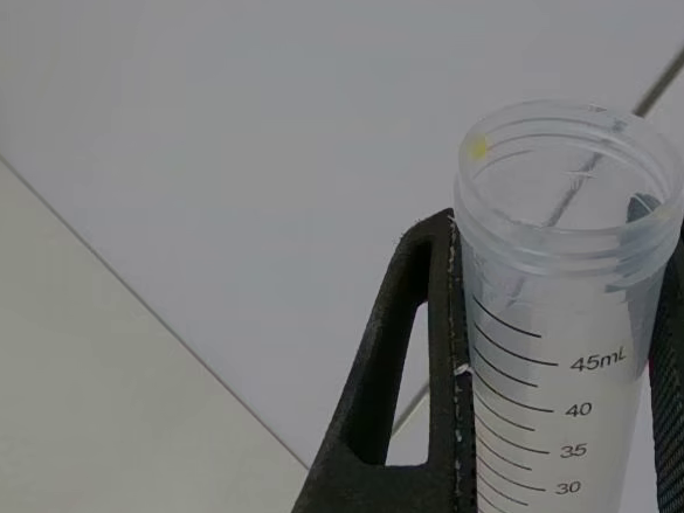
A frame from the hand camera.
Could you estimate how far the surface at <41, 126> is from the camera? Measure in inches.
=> 19.5 inches.
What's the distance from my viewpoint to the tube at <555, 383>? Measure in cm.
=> 15.3 centimetres.
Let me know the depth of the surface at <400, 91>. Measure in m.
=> 0.308 metres.
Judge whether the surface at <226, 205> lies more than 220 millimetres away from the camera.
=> Yep.
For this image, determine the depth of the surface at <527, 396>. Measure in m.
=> 0.157 metres.
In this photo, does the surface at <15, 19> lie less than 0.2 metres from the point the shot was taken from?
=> Nope.
